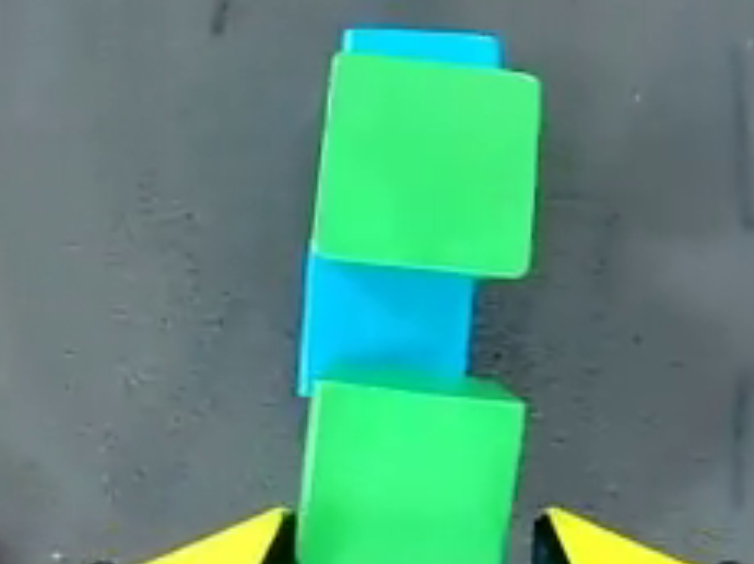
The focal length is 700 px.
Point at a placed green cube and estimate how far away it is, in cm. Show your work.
Pixel: (408, 457)
Opposite edges: (302, 472), (514, 495)
Span in the image = √((514 - 302)² + (495 - 472)²) = 213 px
Real span ≈ 2.9 cm
Distance from the camera = focal length · real span / span in the image = 700 · 2.9 / 213 = 9.5 cm
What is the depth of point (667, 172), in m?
0.157
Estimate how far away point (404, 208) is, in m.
0.095
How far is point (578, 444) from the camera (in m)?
0.152
